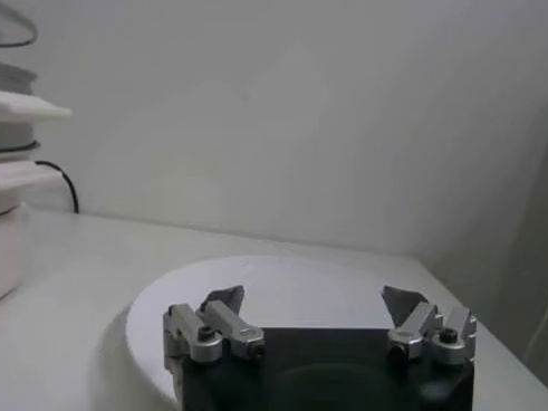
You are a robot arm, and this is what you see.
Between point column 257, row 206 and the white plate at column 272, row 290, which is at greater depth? point column 257, row 206
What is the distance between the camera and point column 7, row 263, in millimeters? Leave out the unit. 367
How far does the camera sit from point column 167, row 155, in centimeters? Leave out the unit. 66.2
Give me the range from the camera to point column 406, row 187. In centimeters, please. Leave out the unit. 66.3
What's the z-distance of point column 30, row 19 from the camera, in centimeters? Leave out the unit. 63.2
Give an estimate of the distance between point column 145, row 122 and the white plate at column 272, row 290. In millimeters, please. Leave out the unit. 387
